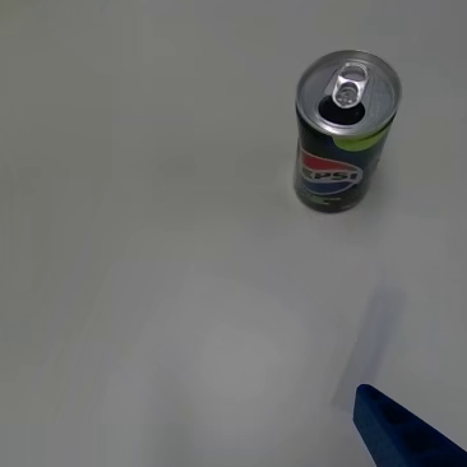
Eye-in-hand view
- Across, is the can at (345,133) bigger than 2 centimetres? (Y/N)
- Y
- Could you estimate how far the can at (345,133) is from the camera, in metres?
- 0.251 metres, roughly.
